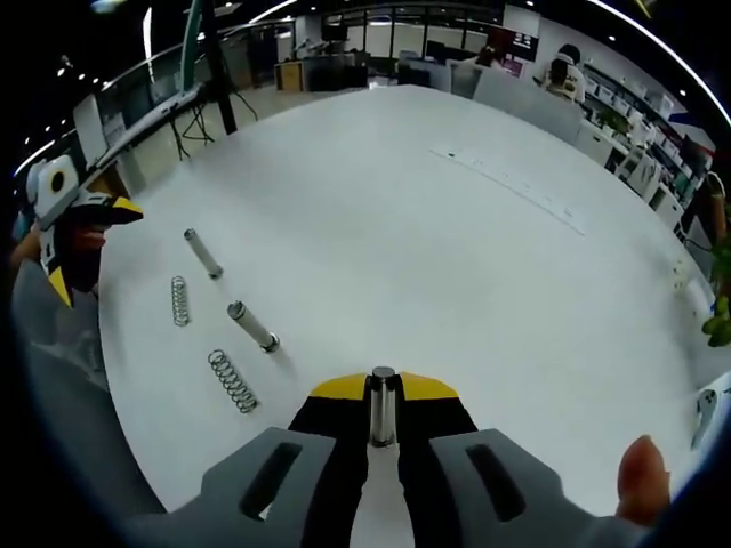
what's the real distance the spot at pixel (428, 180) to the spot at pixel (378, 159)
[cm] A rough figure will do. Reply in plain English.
The 3D distance between the spot at pixel (428, 180) and the spot at pixel (378, 159) comes to 9 cm.
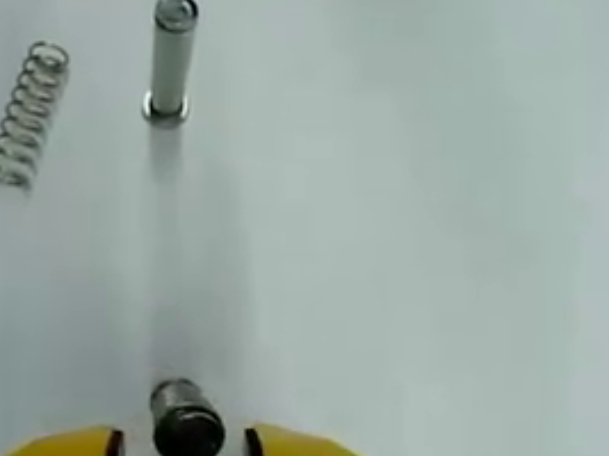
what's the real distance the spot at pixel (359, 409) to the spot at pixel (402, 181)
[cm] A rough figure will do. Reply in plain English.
The 3D distance between the spot at pixel (359, 409) and the spot at pixel (402, 181) comes to 9 cm.
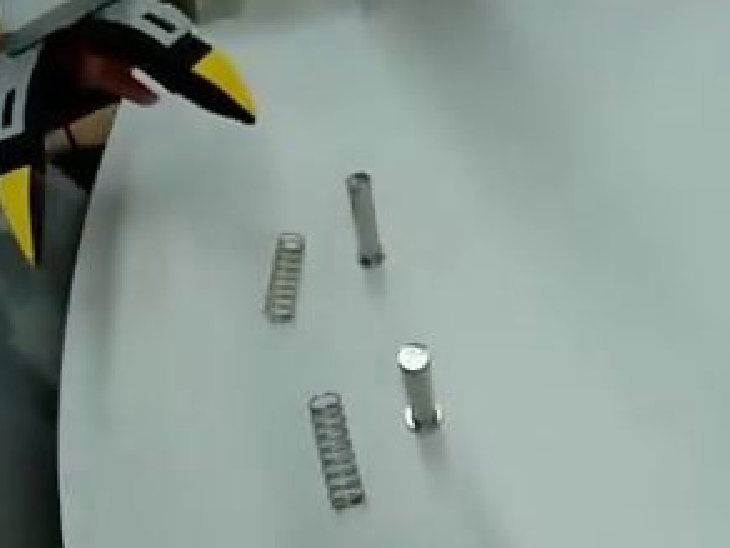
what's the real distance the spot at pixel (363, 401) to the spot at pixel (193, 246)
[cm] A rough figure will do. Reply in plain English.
The 3D distance between the spot at pixel (363, 401) and the spot at pixel (193, 246) comes to 16 cm.
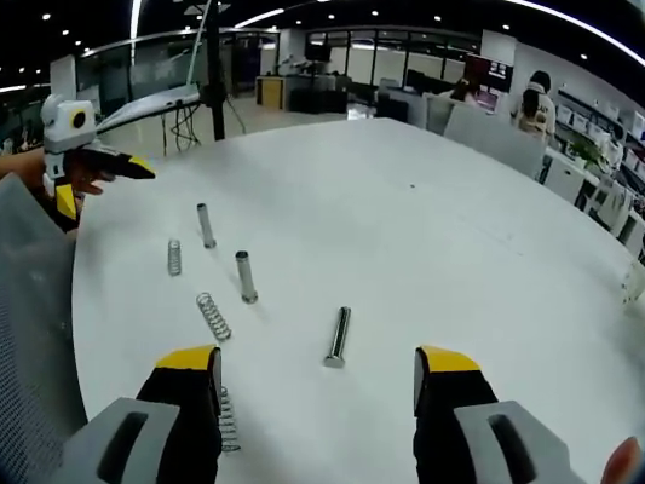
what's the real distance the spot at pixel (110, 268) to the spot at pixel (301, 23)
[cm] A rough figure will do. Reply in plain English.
The 3D distance between the spot at pixel (110, 268) and the spot at pixel (301, 23) comes to 668 cm.
